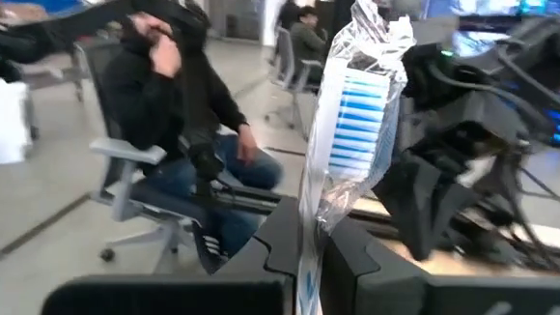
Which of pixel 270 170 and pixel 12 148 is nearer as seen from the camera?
pixel 270 170

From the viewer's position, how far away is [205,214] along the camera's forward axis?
124.4 centimetres

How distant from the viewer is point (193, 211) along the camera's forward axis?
124.3cm

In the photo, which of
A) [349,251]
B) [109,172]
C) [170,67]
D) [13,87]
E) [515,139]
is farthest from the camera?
[13,87]

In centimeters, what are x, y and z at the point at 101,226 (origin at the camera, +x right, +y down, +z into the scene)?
(-104.7, 40.5, 181.1)

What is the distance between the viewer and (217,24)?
540.1 centimetres

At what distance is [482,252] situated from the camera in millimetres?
639

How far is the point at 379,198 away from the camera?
11.40 inches

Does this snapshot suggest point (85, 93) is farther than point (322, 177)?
Yes

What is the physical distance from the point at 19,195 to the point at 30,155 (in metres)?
0.646

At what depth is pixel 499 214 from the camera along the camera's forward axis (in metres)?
0.635

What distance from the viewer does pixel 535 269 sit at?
0.630 metres

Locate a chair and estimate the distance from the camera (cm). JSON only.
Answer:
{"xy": [127, 152], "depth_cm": 107.9}

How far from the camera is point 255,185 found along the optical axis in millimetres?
1442

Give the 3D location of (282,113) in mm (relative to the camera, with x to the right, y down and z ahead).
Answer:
(28, -552, 3944)

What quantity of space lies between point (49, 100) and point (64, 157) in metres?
1.478

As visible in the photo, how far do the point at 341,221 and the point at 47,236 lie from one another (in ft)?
6.936

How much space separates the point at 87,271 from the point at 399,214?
1.709 metres
